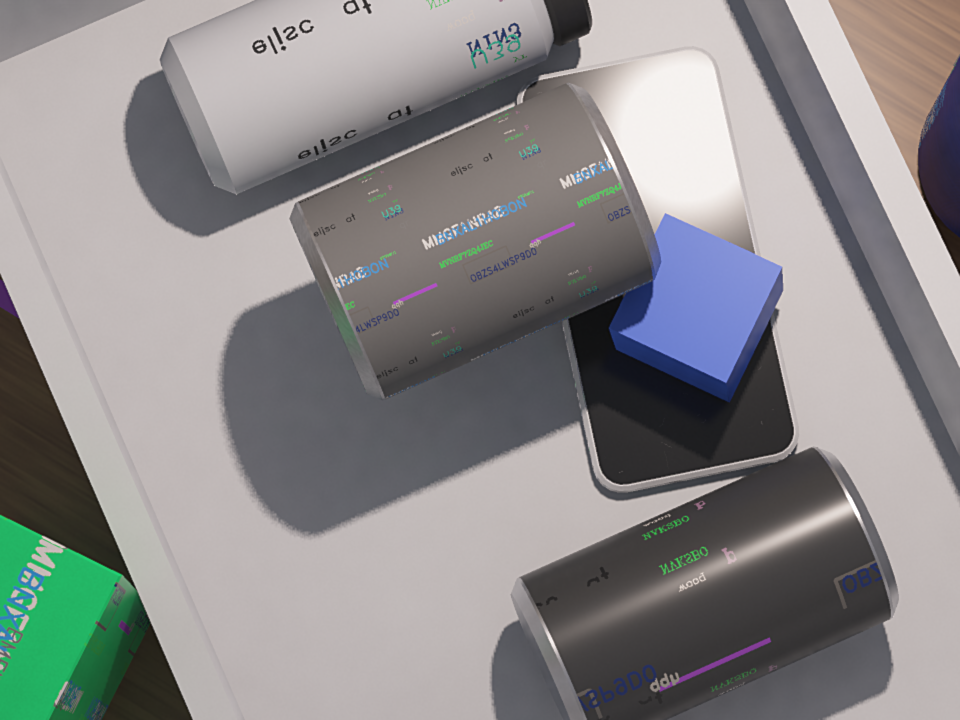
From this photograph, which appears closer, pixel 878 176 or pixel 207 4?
pixel 878 176

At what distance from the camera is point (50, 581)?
1.149m

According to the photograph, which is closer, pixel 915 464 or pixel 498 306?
pixel 498 306

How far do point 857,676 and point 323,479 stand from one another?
204mm

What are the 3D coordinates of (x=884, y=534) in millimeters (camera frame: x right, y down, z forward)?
(145, 63, 1276)

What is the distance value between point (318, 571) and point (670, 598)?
14.0 centimetres

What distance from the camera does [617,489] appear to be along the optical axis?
4.172 feet

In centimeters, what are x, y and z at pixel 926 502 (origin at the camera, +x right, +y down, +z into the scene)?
(16.1, 5.1, 127.8)

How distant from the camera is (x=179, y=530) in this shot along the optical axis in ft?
4.186

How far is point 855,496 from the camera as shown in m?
1.215

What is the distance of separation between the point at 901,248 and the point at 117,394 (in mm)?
287

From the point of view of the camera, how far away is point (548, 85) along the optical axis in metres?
1.295

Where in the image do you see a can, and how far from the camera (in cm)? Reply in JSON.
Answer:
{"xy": [709, 594], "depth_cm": 120.6}

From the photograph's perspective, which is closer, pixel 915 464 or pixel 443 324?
pixel 443 324

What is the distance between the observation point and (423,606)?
1271mm

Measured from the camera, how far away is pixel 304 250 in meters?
1.188

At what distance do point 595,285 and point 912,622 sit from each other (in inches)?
7.15

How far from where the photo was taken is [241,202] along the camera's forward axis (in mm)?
1296
